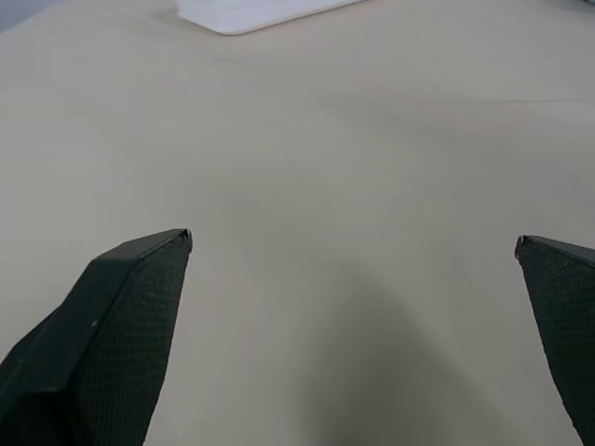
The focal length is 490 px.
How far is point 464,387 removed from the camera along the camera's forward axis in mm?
113

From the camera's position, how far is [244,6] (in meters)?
0.359

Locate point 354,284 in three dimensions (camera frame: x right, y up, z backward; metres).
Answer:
(0.017, -0.018, -0.146)

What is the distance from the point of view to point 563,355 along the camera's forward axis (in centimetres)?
7.9

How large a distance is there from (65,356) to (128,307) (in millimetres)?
12

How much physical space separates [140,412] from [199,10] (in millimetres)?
371

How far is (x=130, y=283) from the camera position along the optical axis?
7.2 centimetres

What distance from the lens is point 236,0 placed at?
356mm

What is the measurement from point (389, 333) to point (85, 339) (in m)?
0.087

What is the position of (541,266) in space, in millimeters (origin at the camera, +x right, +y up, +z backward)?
(46, -8, -90)

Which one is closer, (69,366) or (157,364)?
(69,366)

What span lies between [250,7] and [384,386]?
1.044ft

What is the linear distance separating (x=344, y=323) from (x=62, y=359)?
86 mm

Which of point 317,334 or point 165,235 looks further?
point 317,334

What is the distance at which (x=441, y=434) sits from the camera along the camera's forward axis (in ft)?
0.343

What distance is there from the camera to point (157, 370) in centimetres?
8.1

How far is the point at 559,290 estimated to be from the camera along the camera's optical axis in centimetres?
8.2

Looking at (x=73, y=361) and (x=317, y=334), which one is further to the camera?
(x=317, y=334)

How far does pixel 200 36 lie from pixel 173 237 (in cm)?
32.5

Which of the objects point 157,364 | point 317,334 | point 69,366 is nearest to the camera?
point 69,366

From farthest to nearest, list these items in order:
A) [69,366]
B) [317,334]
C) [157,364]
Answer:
[317,334]
[157,364]
[69,366]

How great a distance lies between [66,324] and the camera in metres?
0.064

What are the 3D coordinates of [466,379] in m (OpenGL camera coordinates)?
(0.041, -0.038, -0.114)
